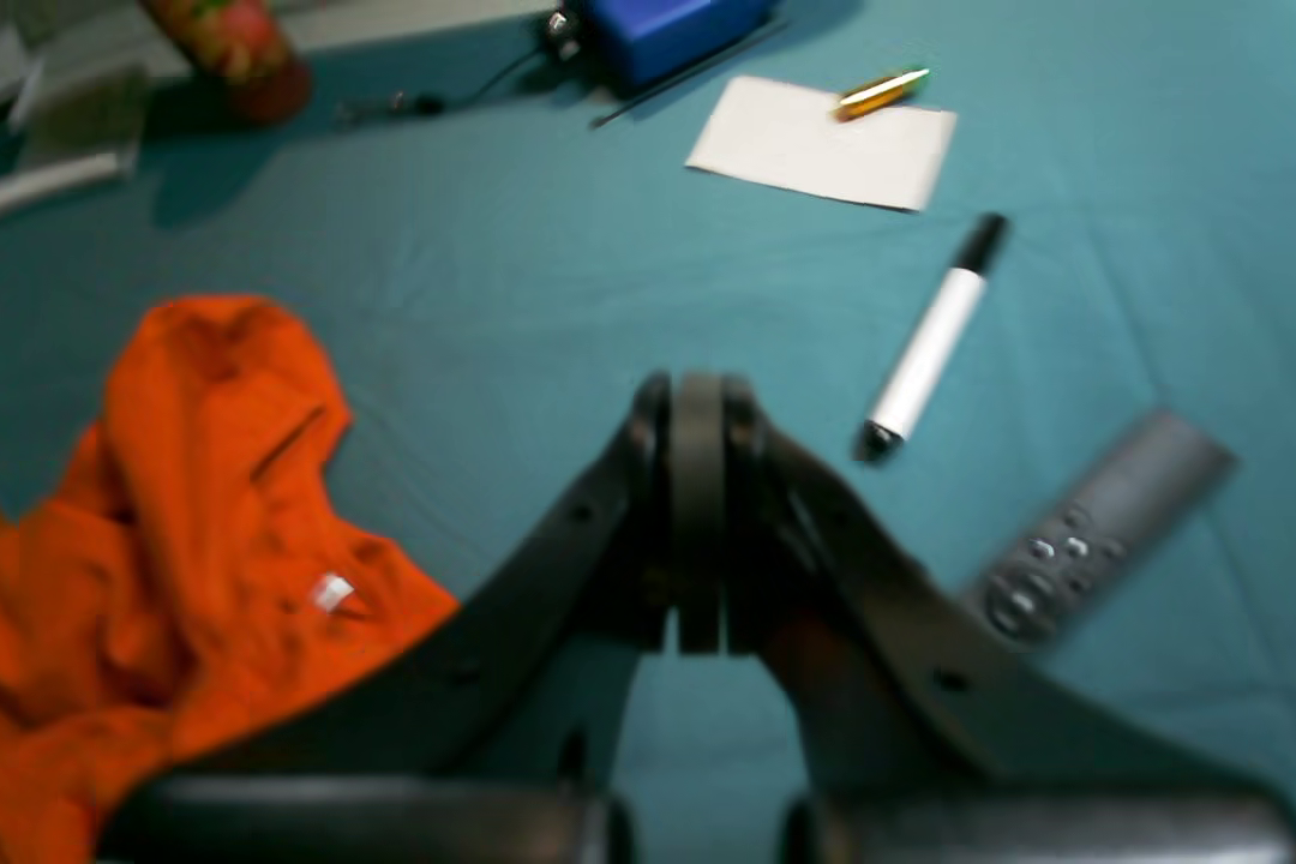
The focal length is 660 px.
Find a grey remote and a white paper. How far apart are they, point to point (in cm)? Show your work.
Grey remote: pixel (1060, 568), depth ≈ 27.0 cm
White paper: pixel (777, 142), depth ≈ 39.1 cm
Difference across the image ≈ 25.2 cm
Depth difference = 39.1 − 27.0 = 12.1 cm
Total distance = √(difference across the image² + depth difference²) = √(25.2² + 12.1²) = 28.0 cm
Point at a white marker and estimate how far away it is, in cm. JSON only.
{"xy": [905, 397], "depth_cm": 30.3}
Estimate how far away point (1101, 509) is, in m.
0.28
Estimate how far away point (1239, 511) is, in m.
0.28
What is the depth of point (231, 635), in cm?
27.2
